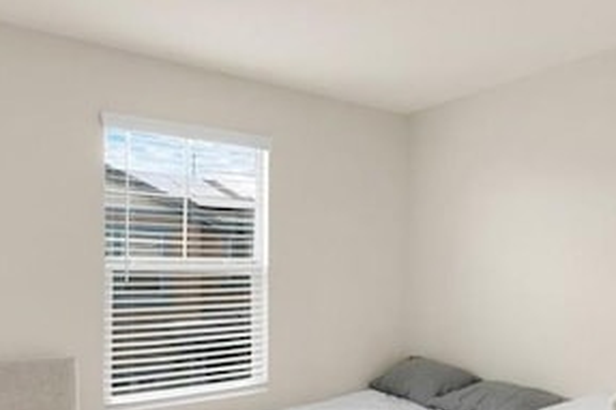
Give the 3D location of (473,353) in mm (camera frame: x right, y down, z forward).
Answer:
(1073, 956, 3603)

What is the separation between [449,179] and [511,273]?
84 centimetres

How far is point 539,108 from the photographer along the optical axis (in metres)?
3.33

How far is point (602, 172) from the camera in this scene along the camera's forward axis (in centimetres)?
294

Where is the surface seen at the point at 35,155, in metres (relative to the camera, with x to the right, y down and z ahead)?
(-1.26, -0.20, 3.09)

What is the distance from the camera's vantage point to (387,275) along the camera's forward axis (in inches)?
163

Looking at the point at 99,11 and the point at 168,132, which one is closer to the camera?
the point at 99,11

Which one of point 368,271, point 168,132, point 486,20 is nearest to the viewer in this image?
point 486,20

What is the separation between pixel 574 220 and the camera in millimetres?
3049

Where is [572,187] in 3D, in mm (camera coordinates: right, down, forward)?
(1449, -90, 3088)

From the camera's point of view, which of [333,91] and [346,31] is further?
[333,91]

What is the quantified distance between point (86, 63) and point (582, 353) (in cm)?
294

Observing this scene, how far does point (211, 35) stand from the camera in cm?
307

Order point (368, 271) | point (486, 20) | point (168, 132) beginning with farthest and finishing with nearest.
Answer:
point (368, 271) → point (168, 132) → point (486, 20)

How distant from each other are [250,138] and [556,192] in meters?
1.80

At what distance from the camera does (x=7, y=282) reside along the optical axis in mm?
2960

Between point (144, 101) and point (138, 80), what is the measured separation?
0.11 metres

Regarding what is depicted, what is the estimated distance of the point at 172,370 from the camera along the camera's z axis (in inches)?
132

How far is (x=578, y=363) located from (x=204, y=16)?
8.27 ft

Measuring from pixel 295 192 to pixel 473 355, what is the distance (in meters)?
1.54

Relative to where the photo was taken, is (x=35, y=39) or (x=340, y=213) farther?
(x=340, y=213)

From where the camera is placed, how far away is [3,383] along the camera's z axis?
110 inches

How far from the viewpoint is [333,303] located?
3874 mm
